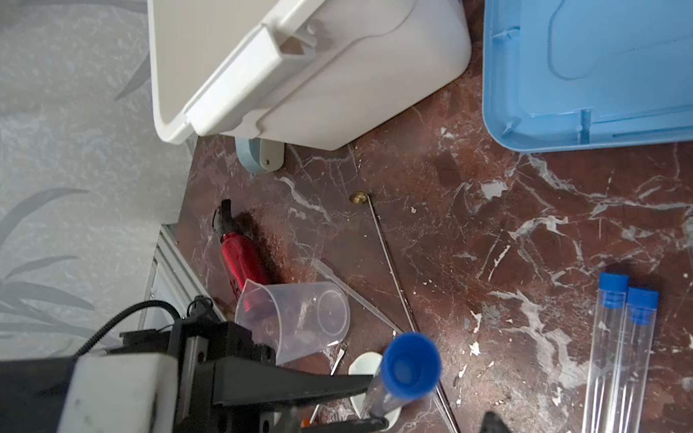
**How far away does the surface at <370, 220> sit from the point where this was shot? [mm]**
around 359 mm

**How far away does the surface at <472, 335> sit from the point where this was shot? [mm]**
around 272 mm

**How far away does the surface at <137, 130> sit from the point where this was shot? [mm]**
around 665 mm

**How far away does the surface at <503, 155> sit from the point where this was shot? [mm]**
around 265 mm

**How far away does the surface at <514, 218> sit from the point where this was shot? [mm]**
around 255 mm

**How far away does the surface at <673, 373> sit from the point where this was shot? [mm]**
around 181 mm

